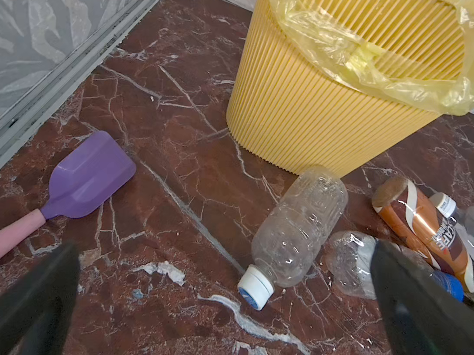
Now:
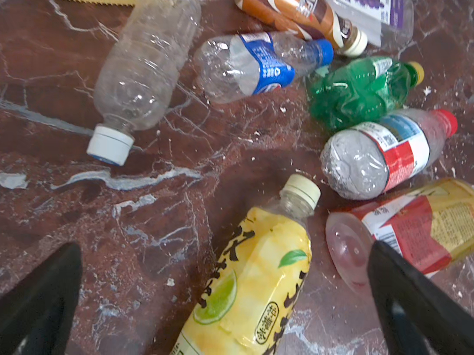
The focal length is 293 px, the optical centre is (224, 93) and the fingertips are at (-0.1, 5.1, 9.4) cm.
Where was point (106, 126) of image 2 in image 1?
[259, 270]
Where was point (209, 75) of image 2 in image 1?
[342, 263]
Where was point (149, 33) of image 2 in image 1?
[307, 208]
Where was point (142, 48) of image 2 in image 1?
[300, 219]
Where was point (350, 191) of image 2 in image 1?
out of view
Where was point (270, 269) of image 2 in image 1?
out of view
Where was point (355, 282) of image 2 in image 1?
out of view
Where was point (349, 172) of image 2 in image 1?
out of view
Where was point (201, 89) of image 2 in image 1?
[328, 269]
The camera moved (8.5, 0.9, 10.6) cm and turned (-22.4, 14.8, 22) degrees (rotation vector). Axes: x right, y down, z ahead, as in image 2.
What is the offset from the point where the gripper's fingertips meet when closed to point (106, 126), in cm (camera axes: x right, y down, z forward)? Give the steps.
In image 1: (259, 270)
Lens distortion: small
With the camera's turn undone = (259, 270) rotated by (22.4, -14.8, -22) degrees = (219, 130)
Shift in x = 219 - 106 = 113 px
Pixels from centre = 219 - 224 = -5 px
Depth = (focal length * move right - pixels from centre * move ahead) / shift = (293 * 8.5 - (-5) * 10.6) / 113 = (2490.5 - (-53)) / 113 = 2543.5 / 113 = 22.5 cm
Right of the camera = (x - centre x) * depth / focal length = (106 - 224) * 22.5 / 293 = -9.1 cm
Down from the camera = (y - centre y) * depth / focal length = (126 - 93) * 22.5 / 293 = 2.5 cm
From the fingertips = (right, down, depth) - fingertips = (-9.1, 2.5, 22.5) - (-0.1, 5.1, 9.4) = (-9.0, -2.6, 13.1) cm
Between the fingers? no
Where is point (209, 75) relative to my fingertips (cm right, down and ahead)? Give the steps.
In image 1: (342, 263)
Lens distortion: small
With the camera's turn undone = (342, 263) rotated by (22.4, -14.8, -22) degrees = (279, 96)
Shift in x = 279 - 209 = 70 px
Pixels from centre = 279 - 224 = 55 px
Depth = (focal length * move right - pixels from centre * move ahead) / shift = (293 * 8.5 - 55 * 10.6) / 70 = (2490.5 - 583) / 70 = 1907.5 / 70 = 27.2 cm
Right of the camera = (x - centre x) * depth / focal length = (209 - 224) * 27.2 / 293 = -1.4 cm
Down from the camera = (y - centre y) * depth / focal length = (75 - 93) * 27.2 / 293 = -1.7 cm
From the fingertips = (right, down, depth) - fingertips = (-1.4, -1.7, 27.2) - (-0.1, 5.1, 9.4) = (-1.3, -6.8, 17.8) cm
Between the fingers? no
